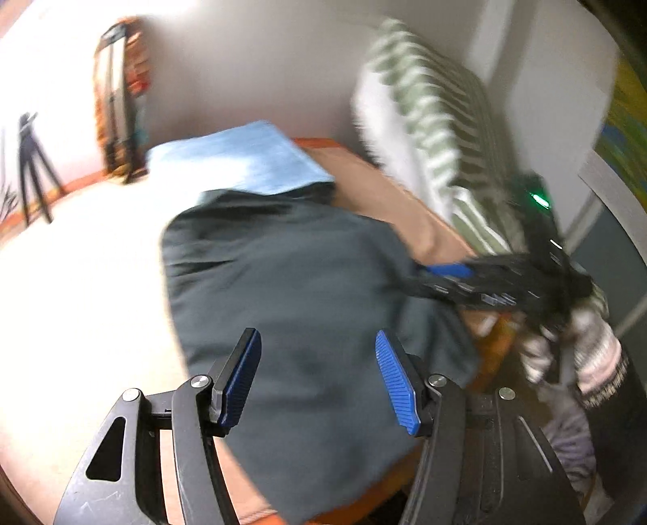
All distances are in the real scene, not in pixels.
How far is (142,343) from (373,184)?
433 mm

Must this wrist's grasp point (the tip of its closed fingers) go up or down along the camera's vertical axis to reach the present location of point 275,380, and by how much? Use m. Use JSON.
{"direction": "down", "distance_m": 0.035}

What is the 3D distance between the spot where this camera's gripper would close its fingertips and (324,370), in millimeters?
38

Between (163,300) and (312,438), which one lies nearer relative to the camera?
(312,438)

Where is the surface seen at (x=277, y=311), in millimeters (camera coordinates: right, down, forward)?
(-31, 30, 177)

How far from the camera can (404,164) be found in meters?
0.48

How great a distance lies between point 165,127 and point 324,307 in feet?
1.51

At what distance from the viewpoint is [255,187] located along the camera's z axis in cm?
29.0

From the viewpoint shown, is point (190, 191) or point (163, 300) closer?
point (163, 300)

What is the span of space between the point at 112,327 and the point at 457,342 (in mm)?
297

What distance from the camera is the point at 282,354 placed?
0.16m

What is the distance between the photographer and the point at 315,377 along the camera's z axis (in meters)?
0.15

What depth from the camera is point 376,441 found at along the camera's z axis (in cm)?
12.4

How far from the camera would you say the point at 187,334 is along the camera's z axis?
0.15 meters

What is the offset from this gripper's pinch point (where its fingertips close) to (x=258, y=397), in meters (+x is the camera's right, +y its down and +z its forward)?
(-0.038, 0.044, 0.005)

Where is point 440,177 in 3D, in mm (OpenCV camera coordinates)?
(249, -194, 443)

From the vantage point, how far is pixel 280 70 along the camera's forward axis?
38.2cm

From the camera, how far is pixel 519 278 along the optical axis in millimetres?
155

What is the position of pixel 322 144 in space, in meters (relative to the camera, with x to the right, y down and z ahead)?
(0.004, -0.302, 0.539)

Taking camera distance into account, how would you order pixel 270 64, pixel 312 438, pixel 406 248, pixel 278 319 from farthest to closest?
pixel 270 64 > pixel 406 248 > pixel 278 319 > pixel 312 438

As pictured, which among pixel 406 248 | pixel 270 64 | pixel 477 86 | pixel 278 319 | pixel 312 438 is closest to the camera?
pixel 312 438

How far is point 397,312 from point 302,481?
0.14 m

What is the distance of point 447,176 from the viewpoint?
1.411 feet

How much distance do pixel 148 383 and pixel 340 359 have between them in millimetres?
150

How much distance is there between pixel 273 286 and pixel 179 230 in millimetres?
108

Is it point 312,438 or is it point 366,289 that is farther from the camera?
point 366,289

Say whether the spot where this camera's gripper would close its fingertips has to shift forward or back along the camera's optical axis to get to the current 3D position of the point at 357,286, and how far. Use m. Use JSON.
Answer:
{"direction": "forward", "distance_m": 0.070}
